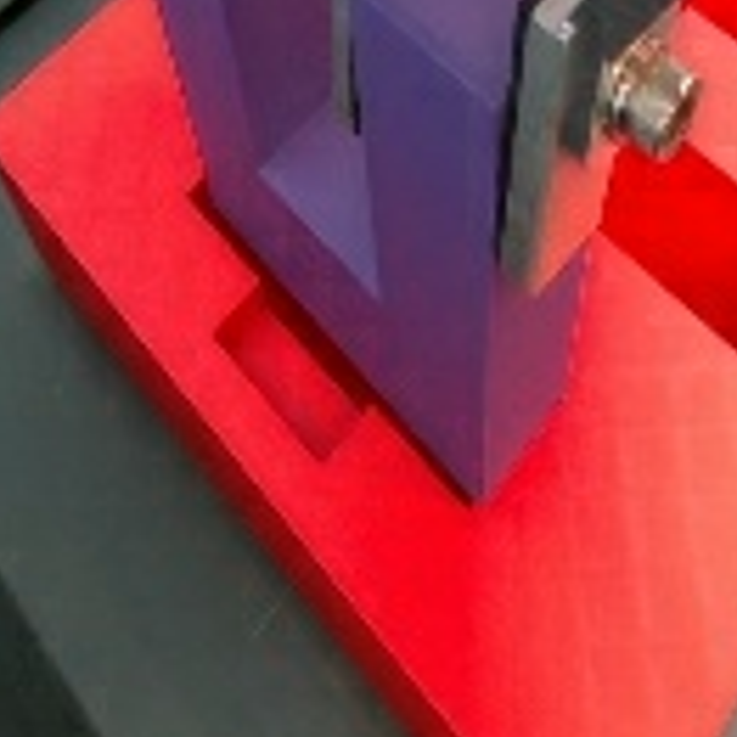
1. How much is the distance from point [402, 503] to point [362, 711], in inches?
2.3
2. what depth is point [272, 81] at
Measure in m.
0.192
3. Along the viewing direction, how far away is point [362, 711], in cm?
24.1
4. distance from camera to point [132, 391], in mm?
285
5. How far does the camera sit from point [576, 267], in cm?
16.9
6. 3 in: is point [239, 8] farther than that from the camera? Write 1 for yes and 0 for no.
1
